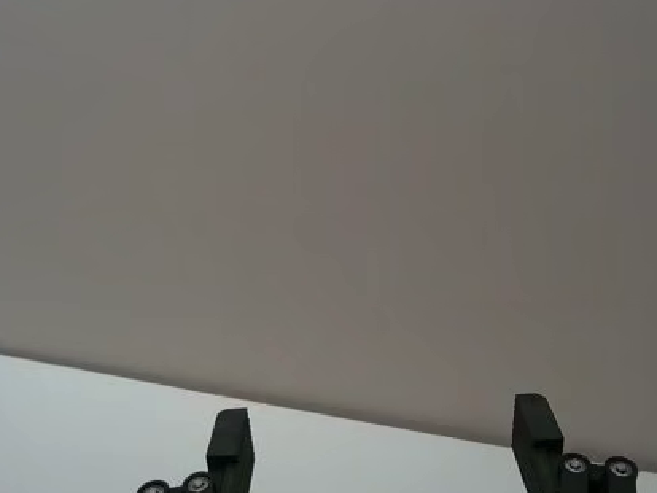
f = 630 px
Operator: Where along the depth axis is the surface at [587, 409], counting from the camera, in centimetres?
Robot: 42.7 cm
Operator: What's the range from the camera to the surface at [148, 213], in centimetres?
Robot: 45.4 cm
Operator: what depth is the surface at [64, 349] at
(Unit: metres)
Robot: 0.507 m
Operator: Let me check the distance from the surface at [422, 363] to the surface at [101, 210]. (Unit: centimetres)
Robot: 25.6 cm
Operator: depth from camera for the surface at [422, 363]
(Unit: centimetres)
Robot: 44.3 cm
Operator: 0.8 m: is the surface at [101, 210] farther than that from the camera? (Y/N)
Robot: N
